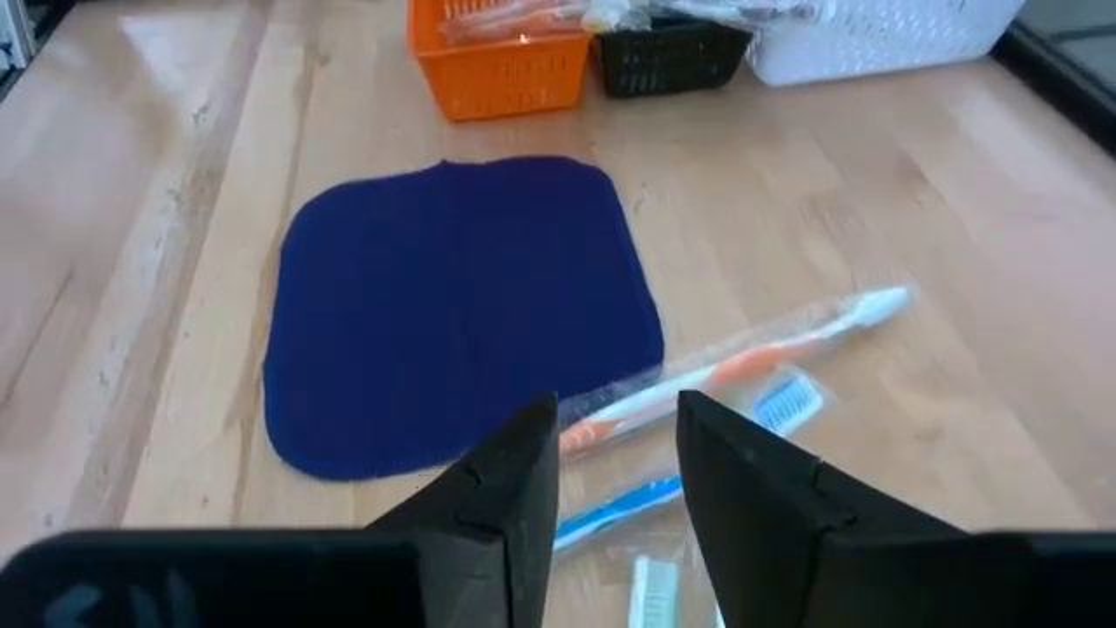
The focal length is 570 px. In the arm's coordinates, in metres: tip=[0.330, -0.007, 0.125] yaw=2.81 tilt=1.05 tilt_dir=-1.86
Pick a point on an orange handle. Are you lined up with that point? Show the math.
Orange handle: at (733, 370)
Where the gripper would land, going straight down: (614, 585)
Error right in the picture ≈ 0.058 m
Error up in the picture ≈ 0.090 m
Picture right, in the arm's axes = (cos(yaw), sin(yaw)) = (cos(2.81), sin(2.81)) = (-0.946, 0.326)
Picture up, in the arm's axes = (-sin(yaw), cos(yaw)) = (-0.326, -0.946)
Move = error right · picture right + error up · picture up = 0.058 · (-0.946, 0.326) + 0.090 · (-0.326, -0.946) = (-0.084, -0.066) m
New position = tip + move = (0.330, -0.007) + (-0.084, -0.066) = (0.246, -0.073) m
Length of the move = √((-0.084)² + (-0.066)²) = 0.107 m
Lined up (within 0.02 m)? 0.107 ≥ 0.02, so no
